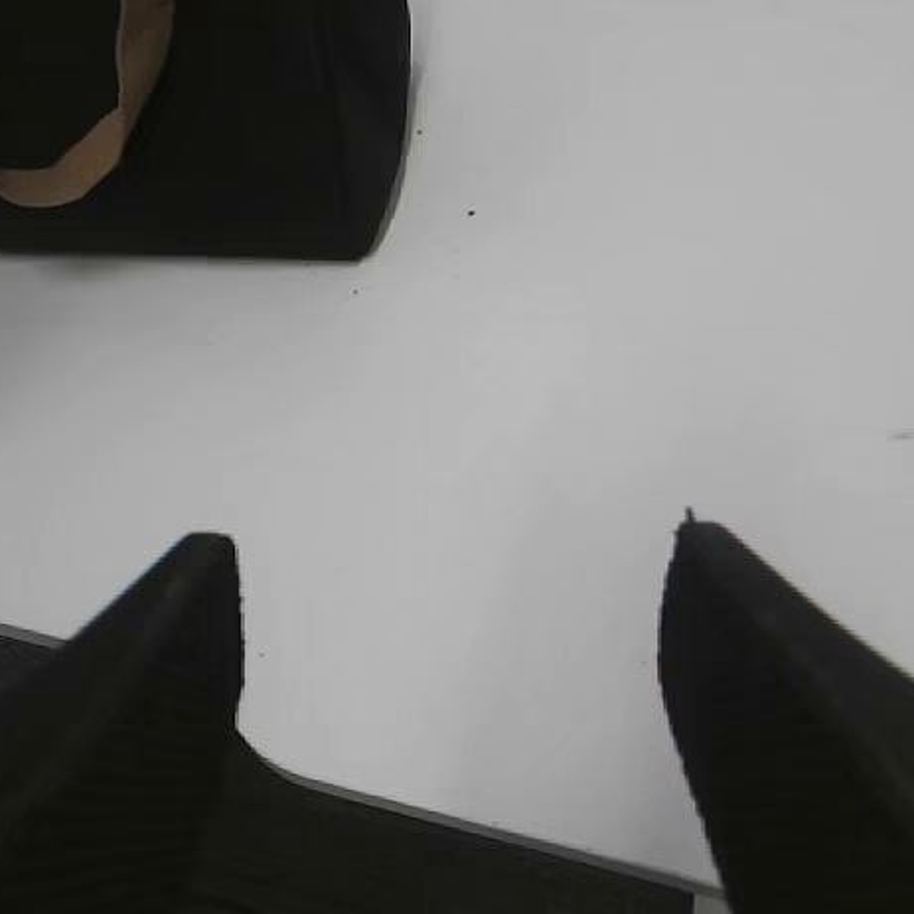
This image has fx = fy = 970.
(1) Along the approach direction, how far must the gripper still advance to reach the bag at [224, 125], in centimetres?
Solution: 31.4 cm forward.
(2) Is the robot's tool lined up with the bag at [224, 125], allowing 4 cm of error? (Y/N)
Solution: N
